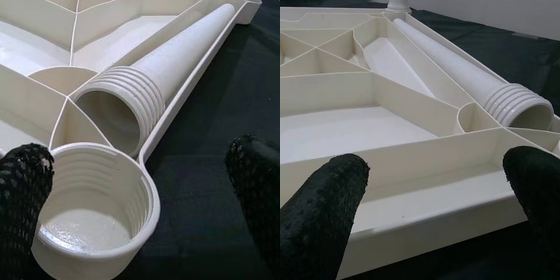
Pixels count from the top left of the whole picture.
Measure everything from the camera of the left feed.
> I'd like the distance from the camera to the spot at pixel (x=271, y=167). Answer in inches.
roughly 3.0 inches
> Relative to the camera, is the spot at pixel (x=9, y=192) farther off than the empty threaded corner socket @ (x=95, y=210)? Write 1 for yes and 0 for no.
0
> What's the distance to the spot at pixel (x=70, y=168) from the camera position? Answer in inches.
roughly 5.6 inches
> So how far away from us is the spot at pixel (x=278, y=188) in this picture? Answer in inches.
roughly 2.9 inches
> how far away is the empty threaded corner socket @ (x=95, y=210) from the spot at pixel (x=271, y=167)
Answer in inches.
roughly 4.0 inches
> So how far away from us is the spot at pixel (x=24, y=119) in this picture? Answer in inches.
roughly 7.4 inches
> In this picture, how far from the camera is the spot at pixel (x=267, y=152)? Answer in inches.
roughly 3.2 inches
